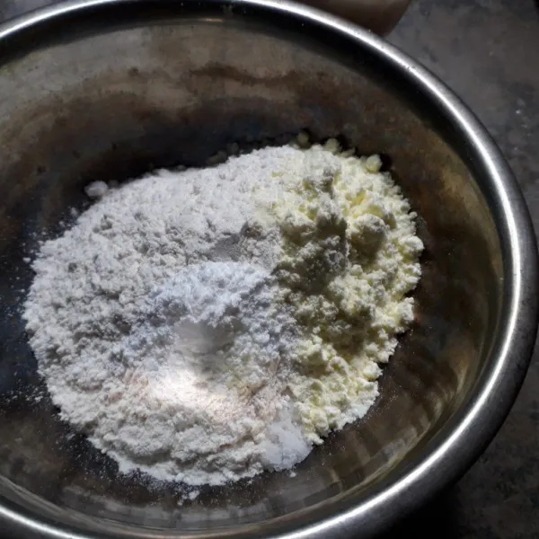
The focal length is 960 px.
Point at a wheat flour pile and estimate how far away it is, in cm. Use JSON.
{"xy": [226, 310], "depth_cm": 35.9}
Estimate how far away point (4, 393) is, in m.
0.385
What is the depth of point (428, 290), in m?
0.393
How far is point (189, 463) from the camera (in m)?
0.362
